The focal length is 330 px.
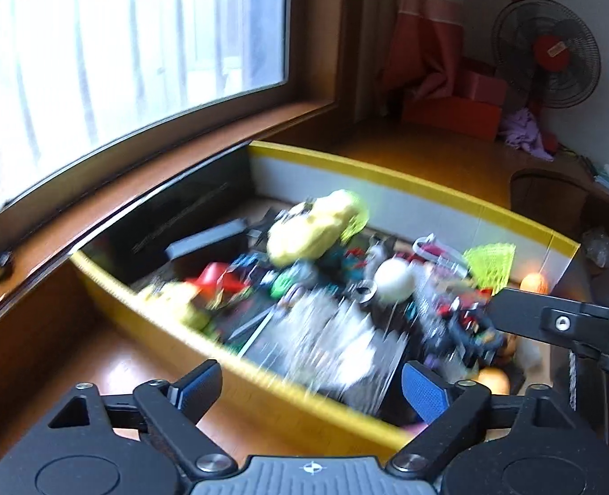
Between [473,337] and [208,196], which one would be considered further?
[208,196]

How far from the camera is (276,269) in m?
0.343

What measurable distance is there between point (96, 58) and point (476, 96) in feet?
3.433

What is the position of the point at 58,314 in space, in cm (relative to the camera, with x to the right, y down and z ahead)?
(-28.0, 6.8, 30.0)

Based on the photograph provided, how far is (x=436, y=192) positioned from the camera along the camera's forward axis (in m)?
0.416

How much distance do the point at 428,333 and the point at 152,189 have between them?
0.377m

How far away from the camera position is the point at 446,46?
795 millimetres

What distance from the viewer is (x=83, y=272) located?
0.309m

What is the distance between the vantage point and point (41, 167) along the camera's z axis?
433 mm

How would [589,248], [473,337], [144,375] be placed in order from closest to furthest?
[473,337], [144,375], [589,248]

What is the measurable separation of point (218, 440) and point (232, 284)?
16.1cm

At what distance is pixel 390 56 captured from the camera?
0.815 metres

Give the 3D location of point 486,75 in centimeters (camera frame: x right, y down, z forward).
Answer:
(60.2, -60.1, 90.0)

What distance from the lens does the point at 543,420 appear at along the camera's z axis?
67 mm

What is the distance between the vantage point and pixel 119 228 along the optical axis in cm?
35.7

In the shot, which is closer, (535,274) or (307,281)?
(307,281)

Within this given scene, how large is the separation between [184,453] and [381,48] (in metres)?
0.995
